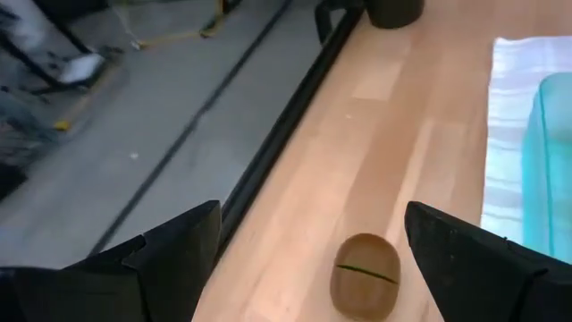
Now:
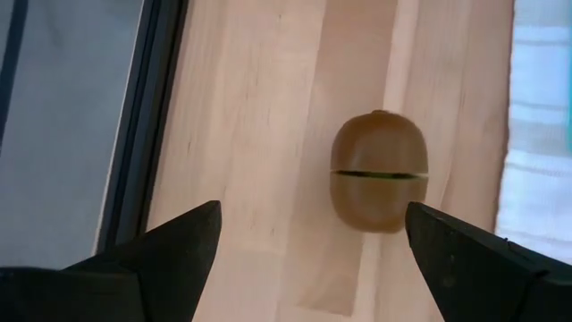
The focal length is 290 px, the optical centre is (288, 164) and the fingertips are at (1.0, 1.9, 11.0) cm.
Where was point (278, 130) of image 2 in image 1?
[311, 239]
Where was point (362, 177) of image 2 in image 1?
[352, 270]
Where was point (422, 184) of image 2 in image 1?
[393, 289]
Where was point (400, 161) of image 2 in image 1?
[380, 267]
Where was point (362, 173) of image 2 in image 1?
[352, 268]
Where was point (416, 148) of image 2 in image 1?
[391, 262]
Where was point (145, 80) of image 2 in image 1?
[239, 193]
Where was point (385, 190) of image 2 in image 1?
[366, 283]
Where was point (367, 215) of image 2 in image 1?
[352, 302]
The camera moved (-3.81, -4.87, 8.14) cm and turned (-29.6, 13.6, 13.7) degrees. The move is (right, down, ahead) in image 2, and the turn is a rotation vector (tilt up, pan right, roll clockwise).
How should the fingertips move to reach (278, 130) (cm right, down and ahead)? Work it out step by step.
In image 1: (311, 239)
Lens distortion: small
Without the rotation = (311, 239) rotated by (29.6, -13.6, -13.7) degrees = (240, 87)
Shift in y = 87 - 130 = -43 px
Pixels from centre = 87 - 164 = -77 px
Depth = (focal length · move down - pixels from centre · move ahead) / shift = (290 · (-4.87) - (-77) · 8.14) / (-43) = (-1412.3 - (-626.78)) / (-43) = -785.52 / (-43) = 18.3 cm
Right of the camera = (x - centre x) · depth / focal length = (278 - 288) · 18.3 / 290 = -0.6 cm
Down from the camera = (y - centre y) · depth / focal length = (130 - 164) · 18.3 / 290 = -2.1 cm
Offset = (right, down, depth) - fingertips = (-0.6, -2.1, 18.3) - (1.0, 1.9, 11.0) = (-1.6, -4.0, 7.3) cm
Is that point where the fingertips would close? no
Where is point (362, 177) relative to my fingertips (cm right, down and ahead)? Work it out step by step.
In image 1: (352, 270)
Lens distortion: small
Without the rotation = (352, 270) rotated by (29.6, -13.6, -13.7) degrees = (284, 107)
Shift in x = 284 - 362 = -78 px
Pixels from centre = 284 - 288 = -4 px
Depth = (focal length · move right - pixels from centre · move ahead) / shift = (290 · (-3.81) - (-4) · 8.14) / (-78) = (-1104.9 - (-32.56)) / (-78) = -1072.34 / (-78) = 13.7 cm
Right of the camera = (x - centre x) · depth / focal length = (362 - 288) · 13.7 / 290 = 3.5 cm
Down from the camera = (y - centre y) · depth / focal length = (177 - 164) · 13.7 / 290 = 0.6 cm
Offset = (right, down, depth) - fingertips = (3.5, 0.6, 13.7) - (1.0, 1.9, 11.0) = (2.5, -1.3, 2.7) cm
Is that point where the fingertips would close? no
